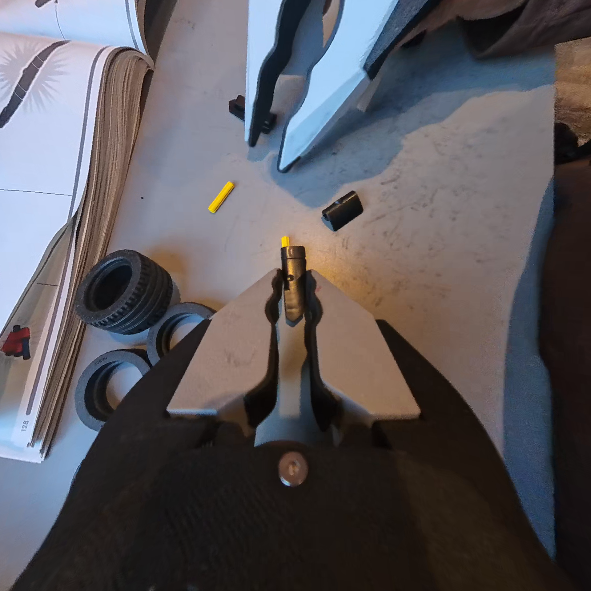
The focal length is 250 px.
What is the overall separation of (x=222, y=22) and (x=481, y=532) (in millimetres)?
308

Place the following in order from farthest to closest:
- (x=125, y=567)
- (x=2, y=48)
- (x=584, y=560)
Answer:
(x=2, y=48), (x=584, y=560), (x=125, y=567)

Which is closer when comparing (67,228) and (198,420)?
(198,420)

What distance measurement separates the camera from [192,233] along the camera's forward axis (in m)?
0.16

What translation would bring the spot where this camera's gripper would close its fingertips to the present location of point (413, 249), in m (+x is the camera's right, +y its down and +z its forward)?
(0.075, -0.014, 0.005)

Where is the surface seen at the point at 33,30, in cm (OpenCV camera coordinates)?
(-18.2, -18.4, 17.2)

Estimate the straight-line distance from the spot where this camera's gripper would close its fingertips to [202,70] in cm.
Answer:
17.1

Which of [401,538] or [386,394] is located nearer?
[401,538]

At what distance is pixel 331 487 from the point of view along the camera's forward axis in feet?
0.15

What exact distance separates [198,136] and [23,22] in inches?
5.58

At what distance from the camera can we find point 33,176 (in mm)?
143

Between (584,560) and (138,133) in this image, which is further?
(138,133)

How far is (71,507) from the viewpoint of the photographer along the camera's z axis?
1.88 inches

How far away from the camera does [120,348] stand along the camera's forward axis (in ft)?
0.49

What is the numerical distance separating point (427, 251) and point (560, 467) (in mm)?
135

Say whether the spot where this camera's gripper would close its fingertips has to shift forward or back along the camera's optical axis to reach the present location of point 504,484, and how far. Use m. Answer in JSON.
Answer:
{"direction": "back", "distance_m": 0.101}

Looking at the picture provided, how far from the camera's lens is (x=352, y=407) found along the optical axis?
65mm

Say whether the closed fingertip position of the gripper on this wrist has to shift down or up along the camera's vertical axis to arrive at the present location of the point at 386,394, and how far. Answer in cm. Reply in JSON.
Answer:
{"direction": "down", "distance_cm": 4.2}

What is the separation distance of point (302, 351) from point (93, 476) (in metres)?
0.10

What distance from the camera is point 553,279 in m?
0.15

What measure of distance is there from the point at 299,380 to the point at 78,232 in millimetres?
153

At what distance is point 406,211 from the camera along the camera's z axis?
162 millimetres

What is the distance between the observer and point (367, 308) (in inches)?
5.92

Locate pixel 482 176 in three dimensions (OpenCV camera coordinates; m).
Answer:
(0.124, -0.079, 0.165)

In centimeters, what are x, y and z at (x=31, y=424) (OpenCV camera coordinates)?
(-13.5, 6.6, 12.6)

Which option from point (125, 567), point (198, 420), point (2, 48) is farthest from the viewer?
point (2, 48)

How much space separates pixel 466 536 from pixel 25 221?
0.22 metres
